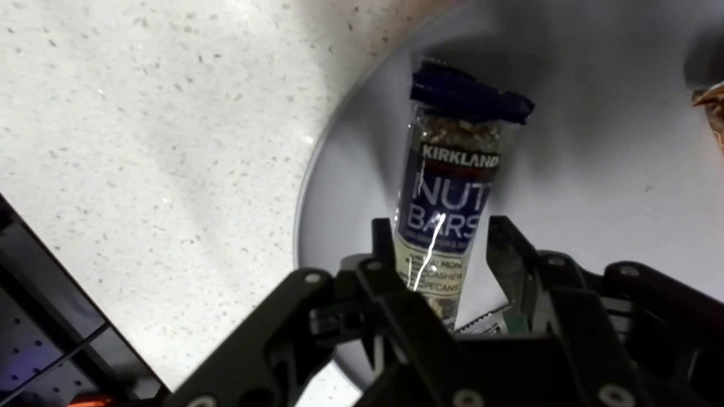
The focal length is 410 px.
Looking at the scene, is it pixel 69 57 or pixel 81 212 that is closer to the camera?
pixel 69 57

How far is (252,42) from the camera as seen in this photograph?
0.542ft

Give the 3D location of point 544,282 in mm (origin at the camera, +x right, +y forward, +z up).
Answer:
(50, 116, -22)

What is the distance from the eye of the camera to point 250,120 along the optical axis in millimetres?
179

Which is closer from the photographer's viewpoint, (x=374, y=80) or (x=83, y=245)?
(x=374, y=80)

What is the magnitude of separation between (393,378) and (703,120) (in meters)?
0.172

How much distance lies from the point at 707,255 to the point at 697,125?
68 millimetres

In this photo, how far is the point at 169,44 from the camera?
0.167 metres

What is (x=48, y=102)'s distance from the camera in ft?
0.593

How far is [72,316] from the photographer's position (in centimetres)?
34.8

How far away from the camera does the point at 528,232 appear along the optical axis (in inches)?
7.75

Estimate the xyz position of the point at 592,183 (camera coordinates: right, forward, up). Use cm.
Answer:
(10.1, 18.4, 0.9)

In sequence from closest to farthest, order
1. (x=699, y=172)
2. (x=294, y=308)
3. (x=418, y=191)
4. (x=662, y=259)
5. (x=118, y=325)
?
(x=294, y=308) → (x=418, y=191) → (x=699, y=172) → (x=662, y=259) → (x=118, y=325)

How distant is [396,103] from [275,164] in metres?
0.061

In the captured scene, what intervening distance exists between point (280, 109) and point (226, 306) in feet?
0.383

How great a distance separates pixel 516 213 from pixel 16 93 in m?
0.228

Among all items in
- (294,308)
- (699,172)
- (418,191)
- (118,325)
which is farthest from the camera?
(118,325)

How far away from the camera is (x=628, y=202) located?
0.613 feet

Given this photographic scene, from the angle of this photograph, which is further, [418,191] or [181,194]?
[181,194]

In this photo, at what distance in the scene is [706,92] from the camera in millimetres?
165

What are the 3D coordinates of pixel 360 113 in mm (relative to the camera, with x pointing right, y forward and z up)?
(-2, 174, 38)

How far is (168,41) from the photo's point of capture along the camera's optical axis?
0.167 metres

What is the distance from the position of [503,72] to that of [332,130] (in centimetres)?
7.3
